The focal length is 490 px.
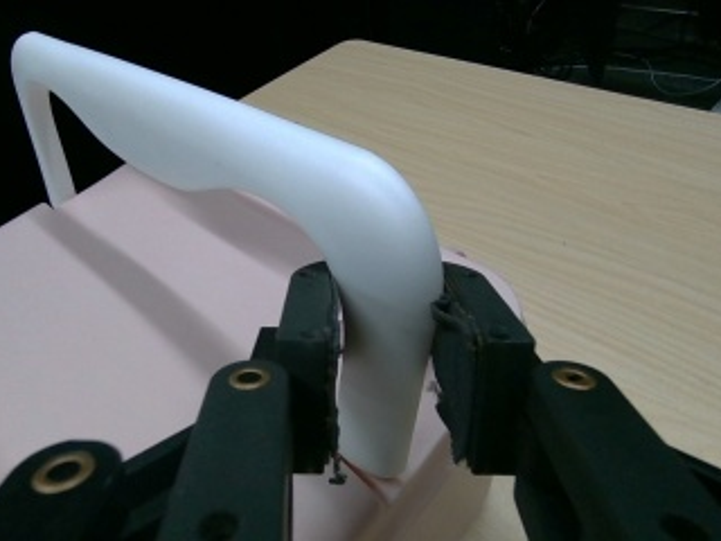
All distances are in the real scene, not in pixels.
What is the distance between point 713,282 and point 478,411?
33.9 cm

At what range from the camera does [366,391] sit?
0.099 metres

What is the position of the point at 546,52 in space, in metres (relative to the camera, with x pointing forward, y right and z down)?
(1.894, 0.711, -0.833)

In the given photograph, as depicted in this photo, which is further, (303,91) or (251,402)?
(303,91)

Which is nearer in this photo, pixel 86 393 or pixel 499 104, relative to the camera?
pixel 86 393

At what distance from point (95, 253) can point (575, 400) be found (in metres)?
0.189

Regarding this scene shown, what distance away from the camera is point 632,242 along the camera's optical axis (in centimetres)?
36.8

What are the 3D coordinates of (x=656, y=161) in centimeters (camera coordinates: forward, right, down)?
(42.9, 25.5, -9.4)

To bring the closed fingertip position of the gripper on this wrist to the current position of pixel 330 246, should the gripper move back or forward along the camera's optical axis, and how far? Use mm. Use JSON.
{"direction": "back", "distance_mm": 23}

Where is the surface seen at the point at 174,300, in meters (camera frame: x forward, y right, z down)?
(0.173, -0.067, 0.011)

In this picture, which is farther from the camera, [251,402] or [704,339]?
[704,339]

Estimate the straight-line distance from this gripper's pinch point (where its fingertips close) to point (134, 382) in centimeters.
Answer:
8.9

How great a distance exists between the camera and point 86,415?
141 mm

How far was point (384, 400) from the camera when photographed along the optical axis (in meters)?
0.098

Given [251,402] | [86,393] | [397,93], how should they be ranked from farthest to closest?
1. [397,93]
2. [86,393]
3. [251,402]

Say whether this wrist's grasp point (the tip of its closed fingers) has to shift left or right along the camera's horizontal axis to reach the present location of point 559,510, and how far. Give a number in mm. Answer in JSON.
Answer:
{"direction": "right", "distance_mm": 22}

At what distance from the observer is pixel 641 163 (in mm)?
430

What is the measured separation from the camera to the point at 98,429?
0.136m

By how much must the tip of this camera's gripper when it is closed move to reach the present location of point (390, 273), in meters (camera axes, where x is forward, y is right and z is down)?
(-0.027, 0.001, -0.006)

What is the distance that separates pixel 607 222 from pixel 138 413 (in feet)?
1.190

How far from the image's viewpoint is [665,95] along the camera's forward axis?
1653mm

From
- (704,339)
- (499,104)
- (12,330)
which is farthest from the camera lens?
(499,104)

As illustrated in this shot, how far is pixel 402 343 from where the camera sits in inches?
3.61

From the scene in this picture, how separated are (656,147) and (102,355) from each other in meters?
0.470

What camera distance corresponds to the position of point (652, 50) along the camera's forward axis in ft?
6.114
